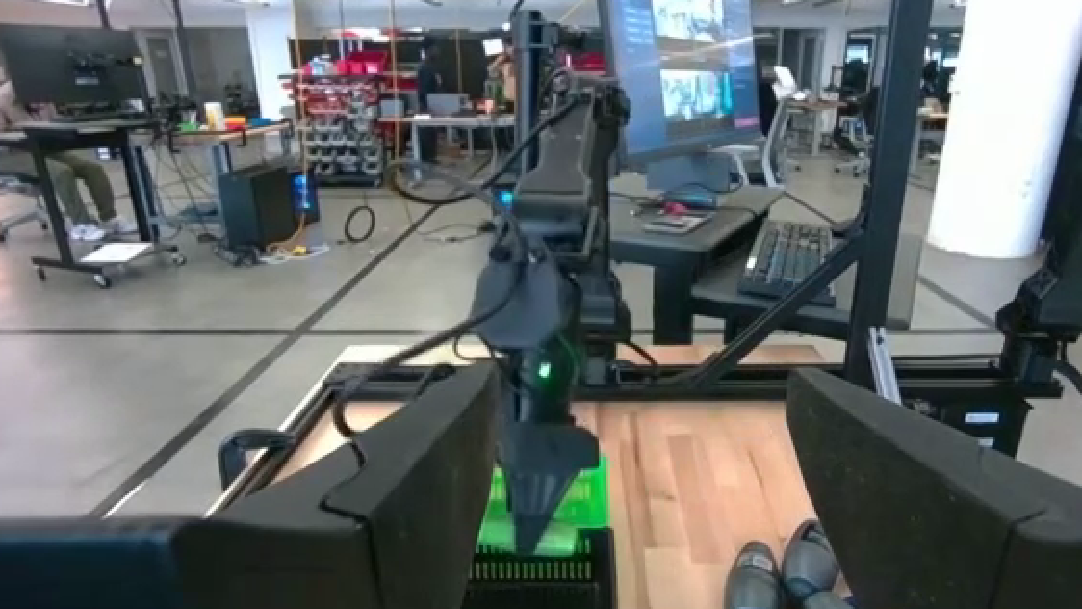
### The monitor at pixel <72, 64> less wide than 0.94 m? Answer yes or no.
yes

